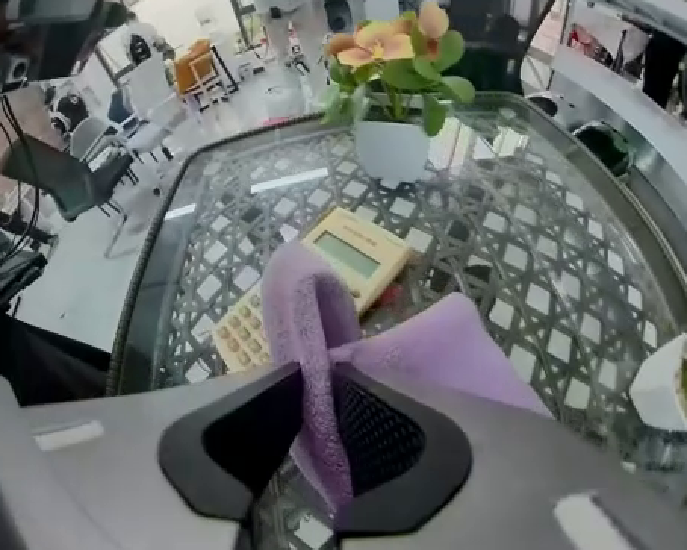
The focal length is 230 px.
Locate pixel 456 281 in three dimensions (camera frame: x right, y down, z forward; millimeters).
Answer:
(91, 6, 177)

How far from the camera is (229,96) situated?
243.5 centimetres

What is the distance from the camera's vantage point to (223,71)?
2138 millimetres

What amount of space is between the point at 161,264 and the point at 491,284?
1.092 feet

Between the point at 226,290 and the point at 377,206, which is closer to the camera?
the point at 226,290

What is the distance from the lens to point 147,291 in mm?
198

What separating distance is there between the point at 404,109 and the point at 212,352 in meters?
0.26

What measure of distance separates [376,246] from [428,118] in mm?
108

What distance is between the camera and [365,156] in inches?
7.97

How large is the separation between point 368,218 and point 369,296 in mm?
94

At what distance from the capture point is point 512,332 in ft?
0.50

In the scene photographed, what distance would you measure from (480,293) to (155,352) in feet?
0.95

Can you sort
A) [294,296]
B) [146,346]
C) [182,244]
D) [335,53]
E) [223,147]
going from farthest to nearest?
[223,147]
[182,244]
[146,346]
[335,53]
[294,296]

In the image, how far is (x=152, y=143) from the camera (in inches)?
41.84

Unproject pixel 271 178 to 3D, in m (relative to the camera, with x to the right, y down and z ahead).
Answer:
(-0.089, -0.121, 0.259)

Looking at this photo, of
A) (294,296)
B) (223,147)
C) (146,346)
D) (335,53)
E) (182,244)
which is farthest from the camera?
(223,147)

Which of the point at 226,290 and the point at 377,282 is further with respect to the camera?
the point at 226,290

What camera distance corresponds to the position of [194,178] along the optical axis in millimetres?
283

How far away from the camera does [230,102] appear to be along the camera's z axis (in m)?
2.29

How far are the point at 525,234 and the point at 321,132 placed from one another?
0.29 metres

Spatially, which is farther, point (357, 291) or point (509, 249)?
point (509, 249)

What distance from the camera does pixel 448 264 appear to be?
0.606 ft

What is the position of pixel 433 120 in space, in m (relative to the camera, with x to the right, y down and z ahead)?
(0.072, -0.117, 0.149)
